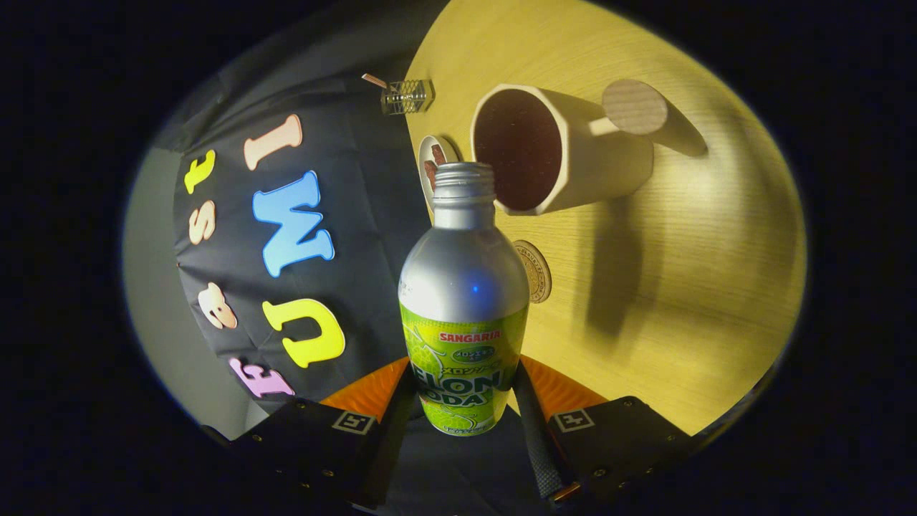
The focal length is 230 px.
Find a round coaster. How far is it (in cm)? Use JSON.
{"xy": [536, 271], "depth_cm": 29.8}
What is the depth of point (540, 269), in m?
0.289
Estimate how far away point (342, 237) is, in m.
0.680
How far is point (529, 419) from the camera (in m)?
0.080
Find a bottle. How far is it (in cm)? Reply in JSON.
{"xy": [464, 315], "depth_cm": 8.6}
